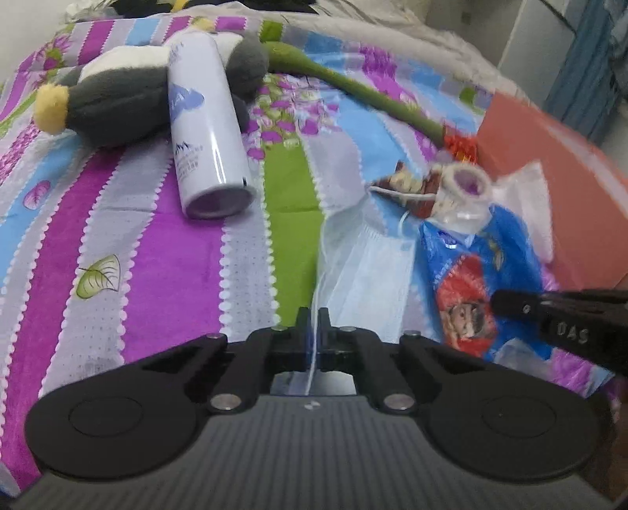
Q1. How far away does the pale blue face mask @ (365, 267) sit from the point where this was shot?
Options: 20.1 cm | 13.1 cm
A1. 20.1 cm

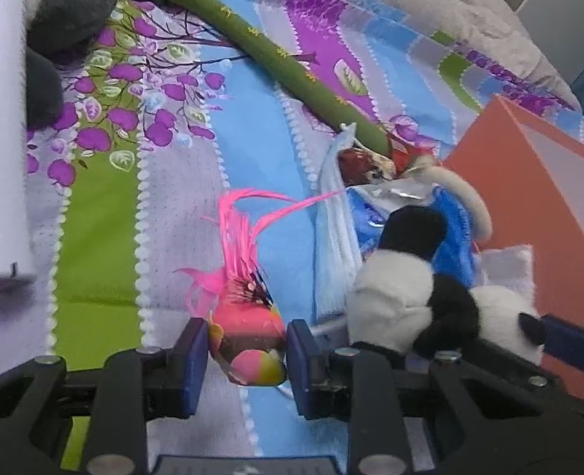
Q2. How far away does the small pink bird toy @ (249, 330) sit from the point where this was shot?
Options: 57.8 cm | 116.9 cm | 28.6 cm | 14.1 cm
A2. 14.1 cm

